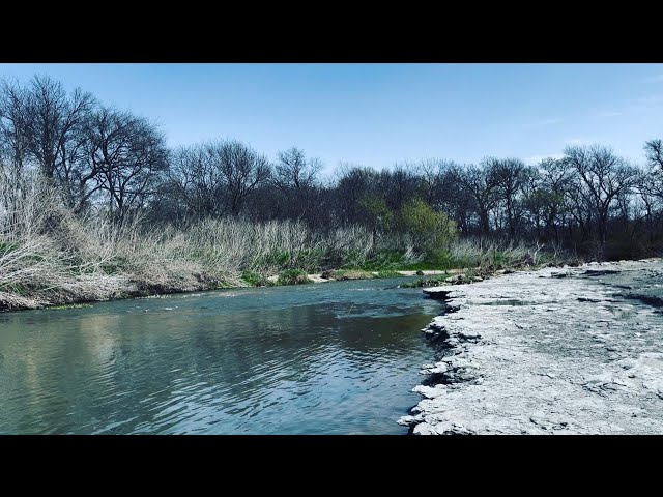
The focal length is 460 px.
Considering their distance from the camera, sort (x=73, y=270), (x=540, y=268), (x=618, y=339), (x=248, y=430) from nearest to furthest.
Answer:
(x=248, y=430) < (x=618, y=339) < (x=73, y=270) < (x=540, y=268)

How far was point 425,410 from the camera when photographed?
15.1 ft

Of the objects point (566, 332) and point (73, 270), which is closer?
point (566, 332)

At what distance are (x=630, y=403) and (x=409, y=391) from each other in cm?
233

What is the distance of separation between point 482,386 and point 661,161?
40.9m

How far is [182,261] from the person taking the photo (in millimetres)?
24234

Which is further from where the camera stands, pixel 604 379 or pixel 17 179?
pixel 17 179

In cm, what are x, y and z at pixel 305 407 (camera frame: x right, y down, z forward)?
(-31, 186, 541)

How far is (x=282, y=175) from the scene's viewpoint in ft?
168

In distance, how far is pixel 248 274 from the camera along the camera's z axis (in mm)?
27828

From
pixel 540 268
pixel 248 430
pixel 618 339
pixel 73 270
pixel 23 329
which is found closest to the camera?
pixel 248 430

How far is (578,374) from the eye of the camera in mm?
5461

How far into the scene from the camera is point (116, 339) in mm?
10523

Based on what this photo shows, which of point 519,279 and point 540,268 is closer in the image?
point 519,279

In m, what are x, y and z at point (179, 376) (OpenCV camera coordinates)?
(-2.34, 1.97, 7.14)

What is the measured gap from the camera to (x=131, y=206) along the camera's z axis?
1463 inches

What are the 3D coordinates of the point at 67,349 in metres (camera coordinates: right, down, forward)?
(-5.38, 2.06, 9.44)

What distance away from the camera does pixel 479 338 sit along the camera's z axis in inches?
303

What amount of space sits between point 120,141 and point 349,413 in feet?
113

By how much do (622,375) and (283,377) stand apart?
14.2 ft

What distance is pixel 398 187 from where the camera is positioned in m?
52.8

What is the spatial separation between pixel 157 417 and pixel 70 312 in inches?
498

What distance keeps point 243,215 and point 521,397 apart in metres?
39.8
